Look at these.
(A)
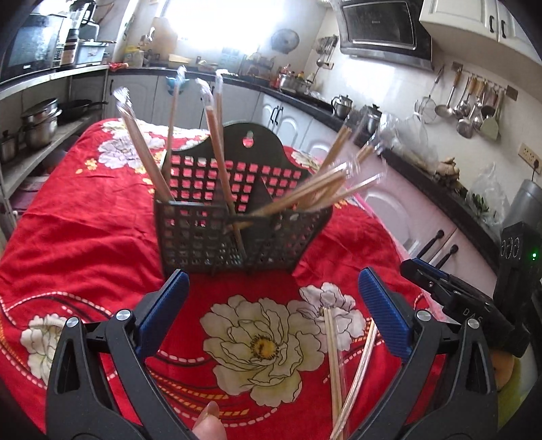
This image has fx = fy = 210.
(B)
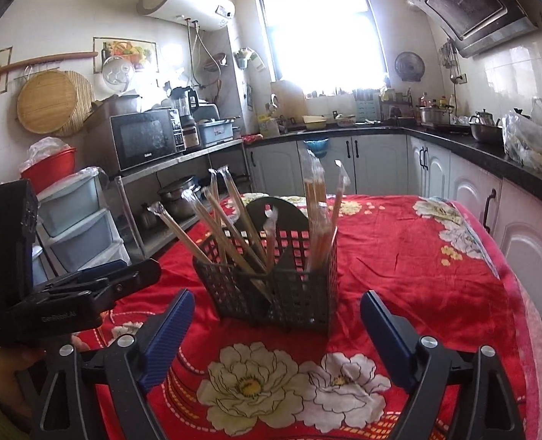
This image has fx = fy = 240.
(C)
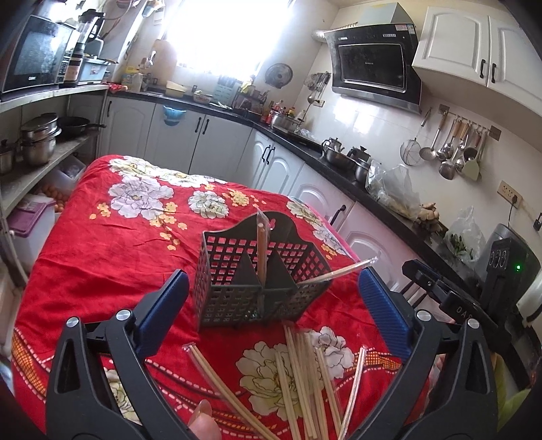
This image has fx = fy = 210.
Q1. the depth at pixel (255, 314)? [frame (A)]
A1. 20.9cm

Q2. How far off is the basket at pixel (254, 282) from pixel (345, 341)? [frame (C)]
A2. 22.7cm

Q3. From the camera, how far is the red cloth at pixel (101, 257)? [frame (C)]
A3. 24.9cm

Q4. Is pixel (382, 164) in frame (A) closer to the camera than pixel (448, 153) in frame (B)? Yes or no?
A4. Yes

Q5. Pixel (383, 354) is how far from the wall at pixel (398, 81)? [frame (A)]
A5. 144.2cm

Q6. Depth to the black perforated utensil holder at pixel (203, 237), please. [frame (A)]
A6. 19.2cm

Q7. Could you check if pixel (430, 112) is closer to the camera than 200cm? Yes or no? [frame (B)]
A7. Yes

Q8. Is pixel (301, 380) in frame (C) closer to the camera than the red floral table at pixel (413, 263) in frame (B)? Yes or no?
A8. Yes

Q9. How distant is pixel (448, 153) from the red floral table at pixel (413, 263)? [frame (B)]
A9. 67.6cm

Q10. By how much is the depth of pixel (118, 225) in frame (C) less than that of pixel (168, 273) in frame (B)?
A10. 13.1cm

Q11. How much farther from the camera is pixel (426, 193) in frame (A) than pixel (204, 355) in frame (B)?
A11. 16.9cm

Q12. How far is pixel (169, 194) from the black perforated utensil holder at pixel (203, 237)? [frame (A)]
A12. 5.5cm

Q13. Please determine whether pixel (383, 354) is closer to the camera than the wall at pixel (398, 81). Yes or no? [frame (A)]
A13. Yes

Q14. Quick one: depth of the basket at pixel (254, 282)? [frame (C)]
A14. 24.0cm

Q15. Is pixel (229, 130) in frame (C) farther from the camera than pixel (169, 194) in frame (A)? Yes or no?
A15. Yes

